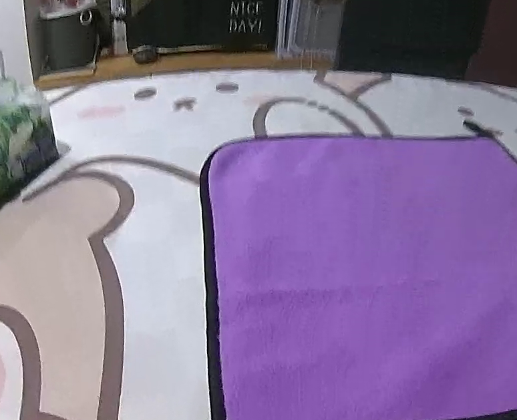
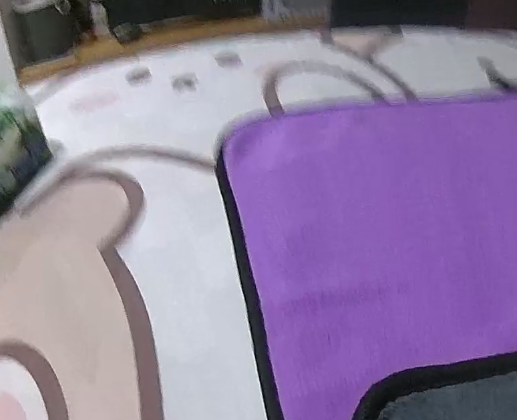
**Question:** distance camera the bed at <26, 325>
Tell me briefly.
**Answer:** Roughly 25.4 centimeters from the viewpoint.

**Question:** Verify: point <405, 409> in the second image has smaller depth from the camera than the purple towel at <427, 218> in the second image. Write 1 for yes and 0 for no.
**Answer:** 1

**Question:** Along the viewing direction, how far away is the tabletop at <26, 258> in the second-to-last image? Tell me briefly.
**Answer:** Looks like 31.6 centimeters.

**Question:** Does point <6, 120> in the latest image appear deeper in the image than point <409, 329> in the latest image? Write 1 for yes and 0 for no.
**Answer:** 1

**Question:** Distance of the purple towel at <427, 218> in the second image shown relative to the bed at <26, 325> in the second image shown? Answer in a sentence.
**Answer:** I'd say 23.8 centimeters.

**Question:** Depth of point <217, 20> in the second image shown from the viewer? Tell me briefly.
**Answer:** Somewhere near 196.9 centimeters.

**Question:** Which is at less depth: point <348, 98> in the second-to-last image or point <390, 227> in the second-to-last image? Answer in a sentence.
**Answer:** The closer one is point <390, 227> in the second-to-last image.

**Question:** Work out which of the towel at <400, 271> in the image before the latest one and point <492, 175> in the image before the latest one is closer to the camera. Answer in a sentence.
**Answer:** The towel at <400, 271> in the image before the latest one is nearer.

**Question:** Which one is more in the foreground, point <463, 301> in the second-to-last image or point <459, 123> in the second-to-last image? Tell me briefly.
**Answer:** Closer: point <463, 301> in the second-to-last image

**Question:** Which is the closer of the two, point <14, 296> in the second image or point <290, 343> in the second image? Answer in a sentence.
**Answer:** Point <290, 343> in the second image is the nearer one.

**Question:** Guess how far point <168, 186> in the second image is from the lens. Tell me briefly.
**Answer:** Maybe 33.1 centimeters.

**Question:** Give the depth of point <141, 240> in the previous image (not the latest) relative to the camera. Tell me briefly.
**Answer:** About 32.9 centimeters from the camera.

